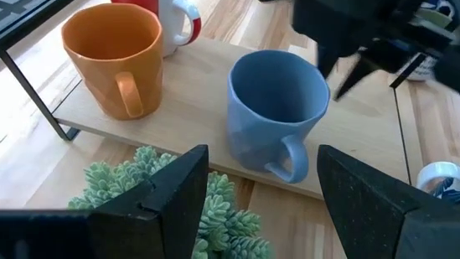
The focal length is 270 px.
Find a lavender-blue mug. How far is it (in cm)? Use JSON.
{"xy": [278, 113], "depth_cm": 29.4}
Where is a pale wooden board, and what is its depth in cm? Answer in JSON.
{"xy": [198, 75], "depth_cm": 35.9}
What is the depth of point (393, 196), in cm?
6.6
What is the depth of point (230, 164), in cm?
28.5
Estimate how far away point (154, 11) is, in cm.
29.4
